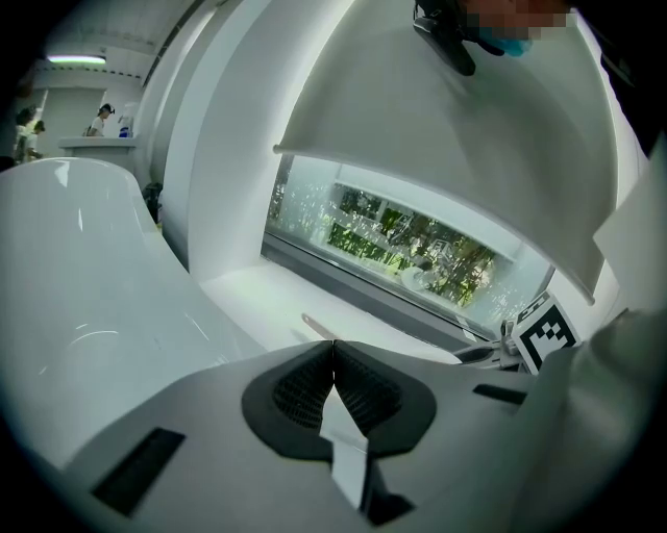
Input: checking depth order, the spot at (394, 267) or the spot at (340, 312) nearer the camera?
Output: the spot at (340, 312)
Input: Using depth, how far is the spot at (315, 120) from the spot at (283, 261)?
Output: 0.382 metres
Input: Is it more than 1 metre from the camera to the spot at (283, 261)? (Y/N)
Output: N
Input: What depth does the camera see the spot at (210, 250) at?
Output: 0.287 metres
